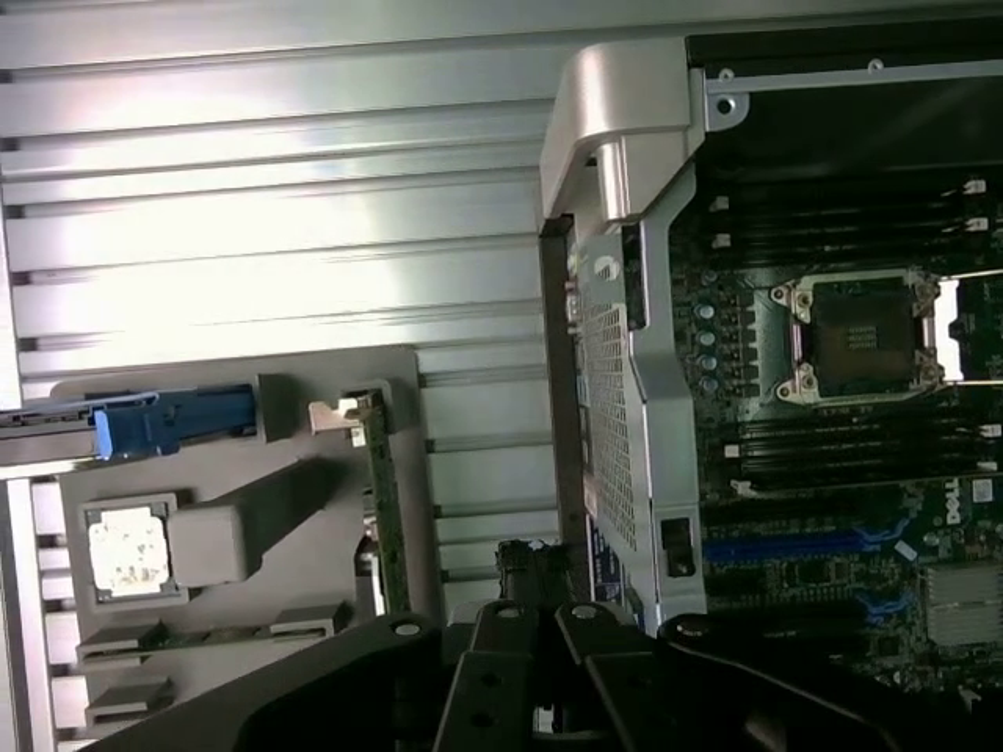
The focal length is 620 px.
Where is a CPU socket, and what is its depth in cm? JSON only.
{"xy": [862, 325], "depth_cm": 34.7}
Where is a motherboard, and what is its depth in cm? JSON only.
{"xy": [837, 304], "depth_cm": 34.7}
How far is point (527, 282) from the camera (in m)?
0.364
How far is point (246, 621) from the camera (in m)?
0.363
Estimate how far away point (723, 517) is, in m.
0.350
